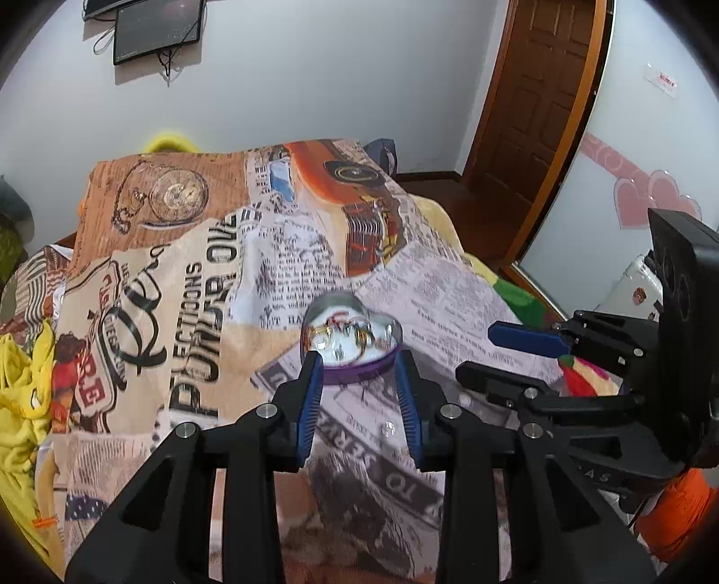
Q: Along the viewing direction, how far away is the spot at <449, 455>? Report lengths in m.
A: 0.064 meters
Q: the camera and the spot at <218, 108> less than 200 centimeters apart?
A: Yes
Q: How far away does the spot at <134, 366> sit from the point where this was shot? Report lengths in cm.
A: 21.2 centimeters
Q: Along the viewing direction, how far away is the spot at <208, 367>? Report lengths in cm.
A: 21.0 centimeters
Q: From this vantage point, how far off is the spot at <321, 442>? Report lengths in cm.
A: 19.6 centimeters
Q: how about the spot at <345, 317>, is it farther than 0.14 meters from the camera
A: Yes
